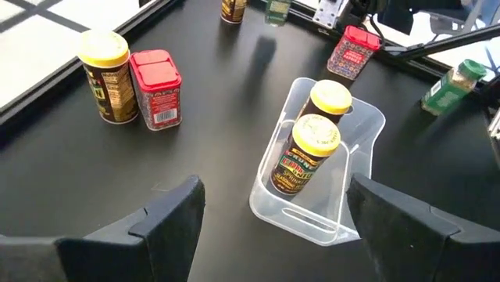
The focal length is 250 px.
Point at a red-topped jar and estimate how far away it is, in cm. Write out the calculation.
Pixel: (158, 78)
Edge pixels: (152, 50), (166, 127)
Apparent size = √((166 − 152)² + (127 − 50)²) = 78 px
True size ≈ 10.0 cm
Distance from the camera = focal length × true size ÷ apparent size = 250 × 10.0 ÷ 78 = 32.1 cm
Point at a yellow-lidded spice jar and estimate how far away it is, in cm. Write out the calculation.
Pixel: (313, 143)
Edge pixels: (288, 142), (318, 167)
Apparent size = √((318 − 288)² + (167 − 142)²) = 39 px
True size ≈ 4.3 cm
Distance from the camera = focal length × true size ÷ apparent size = 250 × 4.3 ÷ 39 = 27.6 cm
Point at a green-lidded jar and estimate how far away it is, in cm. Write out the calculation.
Pixel: (455, 84)
Edge pixels: (444, 76), (461, 97)
Apparent size = √((461 − 444)² + (97 − 76)²) = 27 px
True size ≈ 5.0 cm
Distance from the camera = focal length × true size ÷ apparent size = 250 × 5.0 ÷ 27 = 46.3 cm
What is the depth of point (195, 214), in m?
0.090
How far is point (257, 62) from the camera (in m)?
0.491
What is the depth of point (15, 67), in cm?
133.8
